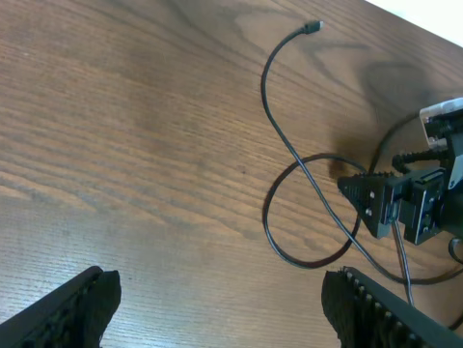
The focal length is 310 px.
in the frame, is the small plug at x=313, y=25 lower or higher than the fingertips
higher
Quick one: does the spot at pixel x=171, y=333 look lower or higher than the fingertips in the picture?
lower
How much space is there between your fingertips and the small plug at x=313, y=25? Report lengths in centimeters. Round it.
40 cm
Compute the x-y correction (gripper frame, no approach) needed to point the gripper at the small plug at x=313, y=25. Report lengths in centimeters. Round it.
12 cm to the right, 7 cm up
